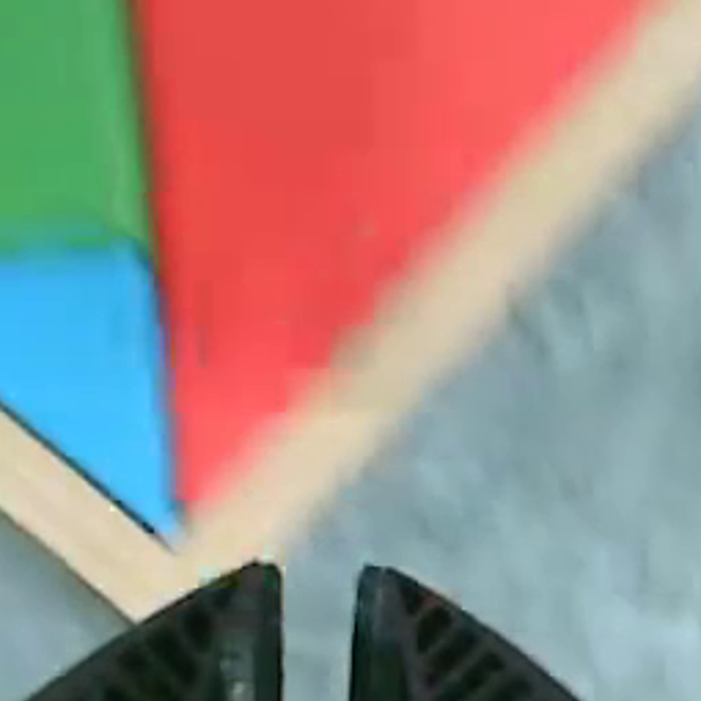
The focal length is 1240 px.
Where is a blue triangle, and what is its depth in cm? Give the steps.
Position in the image: (50, 328)
Endpoints: (4, 405), (133, 248)
Apparent size = √((133 - 4)² + (405 - 248)²) = 203 px
Actual size ≈ 2.4 cm
Distance from the camera = focal length × actual size / apparent size = 1240 × 2.4 / 203 = 14.7 cm
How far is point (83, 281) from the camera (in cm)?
14.3
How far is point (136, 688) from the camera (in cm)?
10.5
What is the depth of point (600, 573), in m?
0.162
